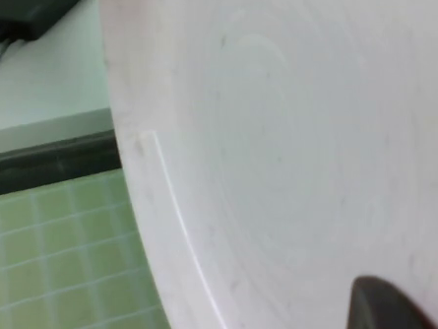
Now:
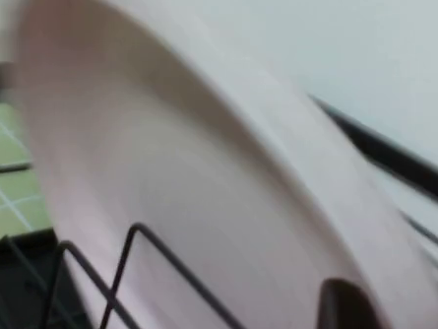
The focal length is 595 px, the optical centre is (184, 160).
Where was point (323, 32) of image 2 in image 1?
out of view
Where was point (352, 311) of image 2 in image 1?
on the gripper
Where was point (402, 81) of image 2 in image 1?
out of view
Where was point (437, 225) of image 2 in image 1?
out of view
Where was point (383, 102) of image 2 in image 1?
out of view
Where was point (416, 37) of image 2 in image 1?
out of view
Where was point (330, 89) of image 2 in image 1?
out of view
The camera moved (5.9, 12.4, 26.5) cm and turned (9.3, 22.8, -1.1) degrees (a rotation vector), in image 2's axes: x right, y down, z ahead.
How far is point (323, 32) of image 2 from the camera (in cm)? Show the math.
Same point in image 1: out of view, so can't triangulate
Depth ~ 30.7 cm
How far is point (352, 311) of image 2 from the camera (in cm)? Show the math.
Same point in image 1: it moves with the camera, so can't triangulate
Depth ~ 10.0 cm
